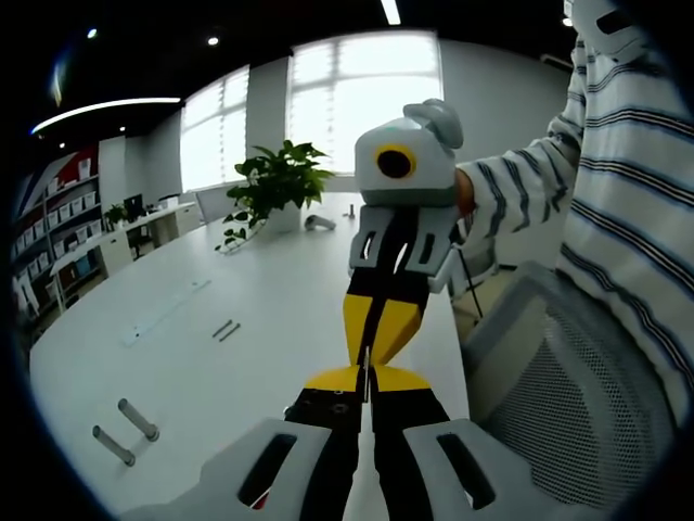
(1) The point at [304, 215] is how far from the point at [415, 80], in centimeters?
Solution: 203 cm.
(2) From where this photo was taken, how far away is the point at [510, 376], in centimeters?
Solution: 23 cm.
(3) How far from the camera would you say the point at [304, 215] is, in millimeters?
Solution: 1114 mm.
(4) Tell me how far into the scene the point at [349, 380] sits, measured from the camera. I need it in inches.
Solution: 4 in.
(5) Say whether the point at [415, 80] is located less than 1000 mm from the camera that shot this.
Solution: Nope.
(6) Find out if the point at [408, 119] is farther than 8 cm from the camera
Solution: Yep.
